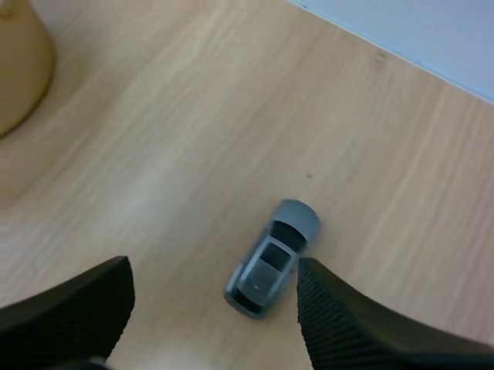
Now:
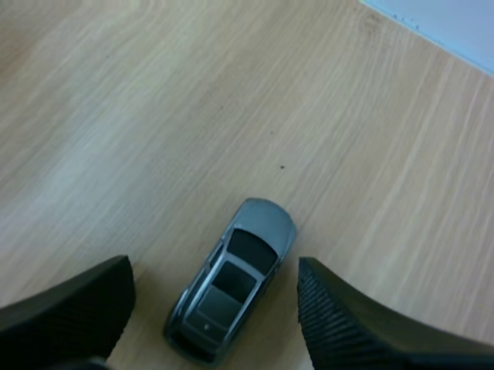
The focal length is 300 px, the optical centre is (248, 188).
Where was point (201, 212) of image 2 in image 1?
[248, 209]
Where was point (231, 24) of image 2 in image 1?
[268, 65]
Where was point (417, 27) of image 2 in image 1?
[418, 61]
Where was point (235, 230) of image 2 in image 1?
[275, 221]
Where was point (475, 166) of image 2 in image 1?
[467, 175]
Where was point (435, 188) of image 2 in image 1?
[432, 192]
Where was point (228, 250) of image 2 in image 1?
[271, 235]
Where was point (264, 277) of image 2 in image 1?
[297, 254]
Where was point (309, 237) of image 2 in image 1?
[330, 229]
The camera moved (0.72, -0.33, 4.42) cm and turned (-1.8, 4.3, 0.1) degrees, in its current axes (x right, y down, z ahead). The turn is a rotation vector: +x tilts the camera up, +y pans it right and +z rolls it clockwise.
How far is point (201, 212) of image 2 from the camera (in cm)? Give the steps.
Same point in image 1: (248, 209)
Lens distortion: small
With the camera's turn undone = (248, 209) rotated by (1.8, -4.3, -0.1) degrees = (225, 200)
Disparity in x = 225 − 201 = 24 px
Pixels from centre = 225 − 248 = -23 px
Depth = (focal length × move right − pixels from centre × move ahead) / disparity = (300 × 0.72 − (-23) × 4.42) / 24 = (216 − (-101.66)) / 24 = 317.66 / 24 = 13.2 cm
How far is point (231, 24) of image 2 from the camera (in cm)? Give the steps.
Same point in image 1: (268, 65)
Lens distortion: small
With the camera's turn undone = (268, 65) rotated by (1.8, -4.3, -0.1) degrees = (245, 54)
Disparity in y = 54 − 24 = 30 px
Pixels from centre = 54 − 188 = -134 px
Depth = (focal length × move down − pixels from centre × move ahead) / disparity = (300 × (-0.33) − (-134) × 4.42) / 30 = (-99 − (-592.28)) / 30 = 493.28 / 30 = 16.4 cm
